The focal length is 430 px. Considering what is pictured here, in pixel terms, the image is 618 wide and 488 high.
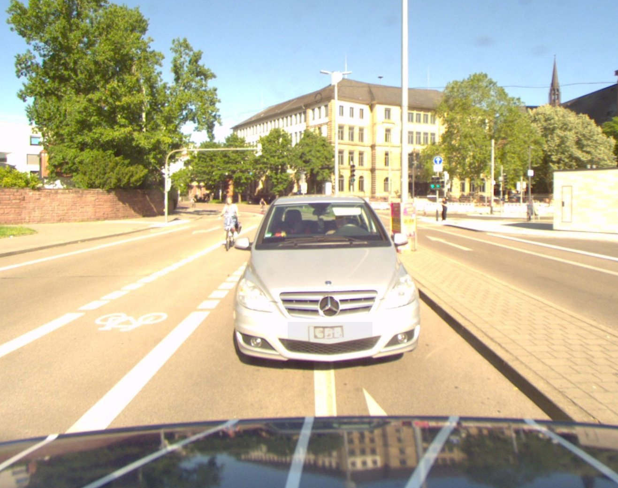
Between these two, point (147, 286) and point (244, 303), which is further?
point (147, 286)

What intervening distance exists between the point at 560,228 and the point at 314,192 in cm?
5270

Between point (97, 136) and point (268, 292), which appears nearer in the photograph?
point (268, 292)

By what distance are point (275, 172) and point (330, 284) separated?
75824mm

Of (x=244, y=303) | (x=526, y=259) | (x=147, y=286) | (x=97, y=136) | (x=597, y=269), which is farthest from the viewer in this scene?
(x=97, y=136)

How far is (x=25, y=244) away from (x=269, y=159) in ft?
203

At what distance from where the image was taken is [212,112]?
34.1 m

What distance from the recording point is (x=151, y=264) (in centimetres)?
1173

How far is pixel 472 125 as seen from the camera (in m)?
60.9

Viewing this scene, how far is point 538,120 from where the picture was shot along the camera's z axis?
66563 mm

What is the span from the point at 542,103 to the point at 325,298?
3039 inches

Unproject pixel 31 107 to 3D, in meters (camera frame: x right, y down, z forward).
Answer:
(-22.29, -10.98, 33.51)

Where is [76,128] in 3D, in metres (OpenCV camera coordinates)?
(-16.86, -8.44, 30.40)

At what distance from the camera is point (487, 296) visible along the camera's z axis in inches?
260

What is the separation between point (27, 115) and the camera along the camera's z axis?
3365cm

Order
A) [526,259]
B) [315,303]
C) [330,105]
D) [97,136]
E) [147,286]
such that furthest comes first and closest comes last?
[330,105] → [97,136] → [526,259] → [147,286] → [315,303]

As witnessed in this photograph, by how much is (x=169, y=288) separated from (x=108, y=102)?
2718 cm

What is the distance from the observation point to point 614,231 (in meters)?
18.0

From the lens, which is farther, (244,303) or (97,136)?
(97,136)

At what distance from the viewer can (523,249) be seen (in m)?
13.9

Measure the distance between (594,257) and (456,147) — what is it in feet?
199

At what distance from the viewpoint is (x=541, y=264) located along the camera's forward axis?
421 inches

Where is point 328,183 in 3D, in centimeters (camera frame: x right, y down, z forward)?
(315, -980, 6779)
